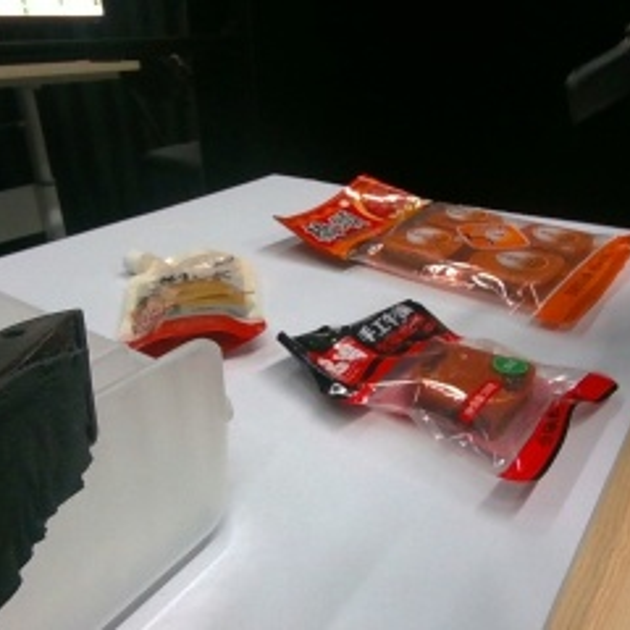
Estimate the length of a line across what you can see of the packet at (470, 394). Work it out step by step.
Real size: about 14.6 cm
Endpoints: (311, 333), (565, 431)
Size in pixels = sqrt((565 - 311)^2 + (431 - 333)^2) = 272 px
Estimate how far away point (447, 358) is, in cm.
29.4
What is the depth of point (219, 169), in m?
1.629
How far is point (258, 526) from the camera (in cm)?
22.5
